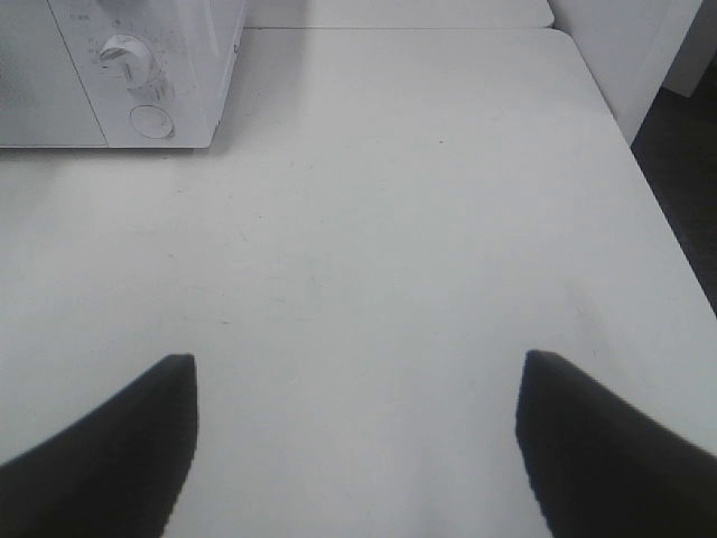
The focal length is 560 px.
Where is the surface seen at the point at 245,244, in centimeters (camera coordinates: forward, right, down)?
(45.6, -9.2, -0.2)

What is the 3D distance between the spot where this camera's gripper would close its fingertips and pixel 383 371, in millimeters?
265

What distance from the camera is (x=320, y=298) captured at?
420 millimetres

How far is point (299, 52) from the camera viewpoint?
0.65m

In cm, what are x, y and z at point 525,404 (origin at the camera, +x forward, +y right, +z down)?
(11.7, 3.5, 3.3)

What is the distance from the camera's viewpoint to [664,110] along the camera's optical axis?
1677 millimetres

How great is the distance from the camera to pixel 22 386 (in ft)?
1.24

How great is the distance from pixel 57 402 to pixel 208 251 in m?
0.15

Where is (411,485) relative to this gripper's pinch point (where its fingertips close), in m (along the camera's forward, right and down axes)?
(0.211, 0.031, 0.109)

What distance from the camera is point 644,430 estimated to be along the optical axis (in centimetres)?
8.6

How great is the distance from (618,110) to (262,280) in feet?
1.35

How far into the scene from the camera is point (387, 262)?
443 millimetres

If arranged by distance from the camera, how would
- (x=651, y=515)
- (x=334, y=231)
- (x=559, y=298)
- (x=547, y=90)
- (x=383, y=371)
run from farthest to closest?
1. (x=547, y=90)
2. (x=334, y=231)
3. (x=559, y=298)
4. (x=383, y=371)
5. (x=651, y=515)

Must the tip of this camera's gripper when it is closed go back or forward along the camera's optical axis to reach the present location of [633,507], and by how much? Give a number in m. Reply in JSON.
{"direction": "back", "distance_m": 0.042}

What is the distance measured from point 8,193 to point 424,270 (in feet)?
1.21

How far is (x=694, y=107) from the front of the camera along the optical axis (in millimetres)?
1688

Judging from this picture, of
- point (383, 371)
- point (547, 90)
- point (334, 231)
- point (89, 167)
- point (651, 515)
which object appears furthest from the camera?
point (547, 90)

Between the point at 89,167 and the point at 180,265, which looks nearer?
the point at 180,265

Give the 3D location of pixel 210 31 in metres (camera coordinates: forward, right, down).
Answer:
(0.501, -0.132, -0.191)

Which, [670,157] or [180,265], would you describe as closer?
[180,265]

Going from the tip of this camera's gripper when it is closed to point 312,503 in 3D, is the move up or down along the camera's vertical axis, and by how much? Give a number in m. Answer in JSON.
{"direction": "down", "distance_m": 0.117}

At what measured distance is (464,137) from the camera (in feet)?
1.80

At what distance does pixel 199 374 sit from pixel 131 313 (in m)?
0.08

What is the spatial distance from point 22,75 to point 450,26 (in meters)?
0.47

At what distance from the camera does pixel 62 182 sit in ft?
1.66

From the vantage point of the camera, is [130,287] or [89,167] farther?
[89,167]

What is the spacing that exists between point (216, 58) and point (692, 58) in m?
1.54
